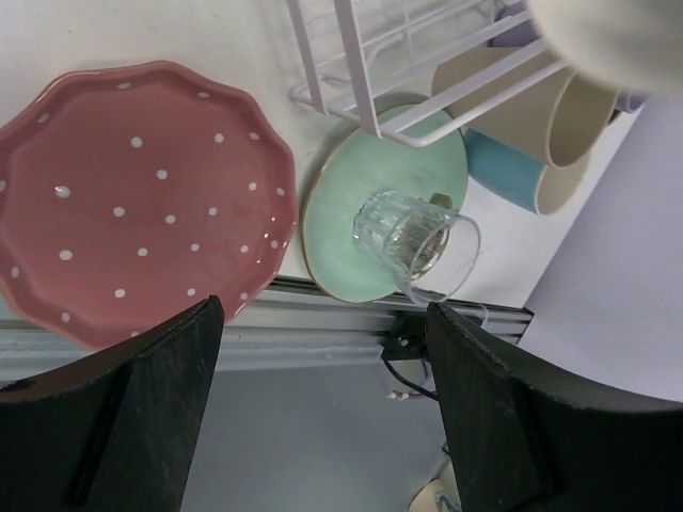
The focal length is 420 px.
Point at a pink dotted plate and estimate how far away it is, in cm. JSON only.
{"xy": [147, 196], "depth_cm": 27.0}
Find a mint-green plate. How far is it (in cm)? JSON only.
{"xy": [366, 165], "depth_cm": 36.6}
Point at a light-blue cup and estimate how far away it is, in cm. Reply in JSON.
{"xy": [518, 181], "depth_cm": 38.1}
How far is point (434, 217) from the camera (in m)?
0.34
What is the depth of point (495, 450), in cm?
8.4
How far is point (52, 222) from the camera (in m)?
0.24
